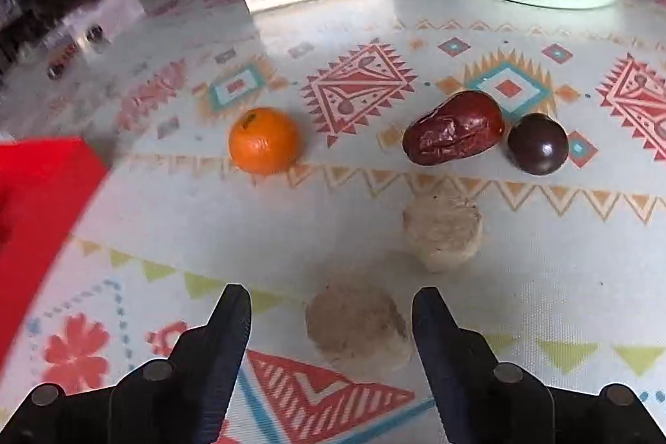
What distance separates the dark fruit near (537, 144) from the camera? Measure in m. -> Around 0.152 m
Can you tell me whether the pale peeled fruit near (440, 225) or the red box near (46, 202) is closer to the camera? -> The pale peeled fruit
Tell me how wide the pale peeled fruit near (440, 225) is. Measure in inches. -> Around 1.1 in
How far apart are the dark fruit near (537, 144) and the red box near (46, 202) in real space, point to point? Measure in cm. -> Around 27.1 cm
